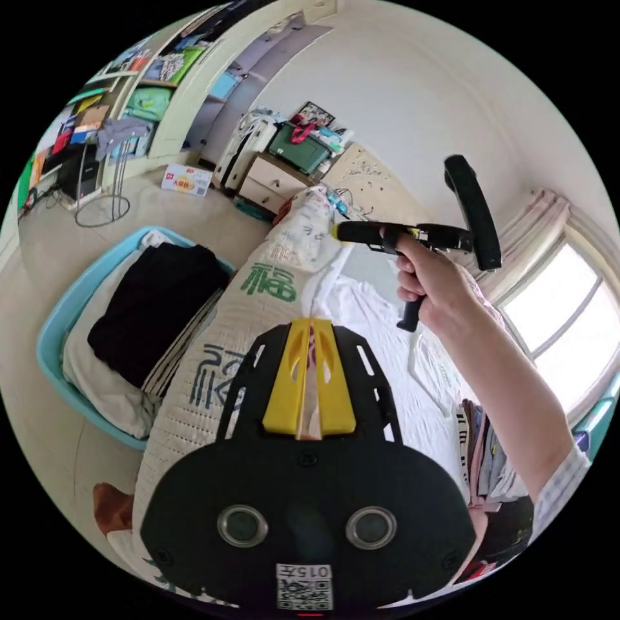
farther from camera: the surface at (240,199) or the surface at (343,336)?

surface at (240,199)

Check whether the distance from the camera to the surface at (250,208) is below 1 m. True or false?

false

Of the surface at (212,436) and the surface at (375,416), is the latter farther from the camera? True or false?

false

Pick the farther one: the surface at (353,208) or the surface at (467,267).

surface at (467,267)

how far between the surface at (467,267) and the surface at (212,436)
Use metres. Leave out the unit.

2.65

